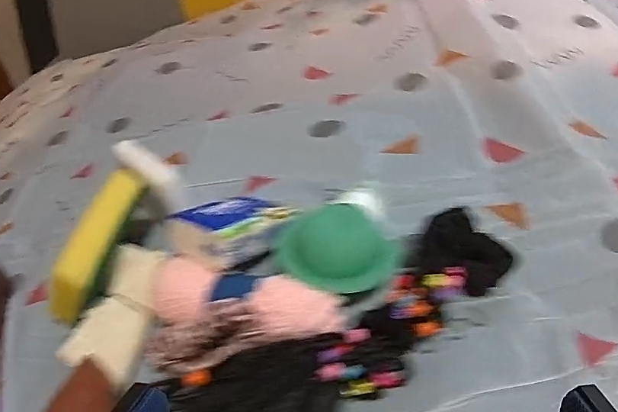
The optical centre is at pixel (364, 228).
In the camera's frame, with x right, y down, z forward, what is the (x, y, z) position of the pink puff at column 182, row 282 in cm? -11.1, 2.1, 27.2
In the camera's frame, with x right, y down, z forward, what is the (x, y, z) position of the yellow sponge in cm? -18.2, 1.7, 25.8
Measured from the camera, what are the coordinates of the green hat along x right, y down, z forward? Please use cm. -2.0, 0.0, 27.8
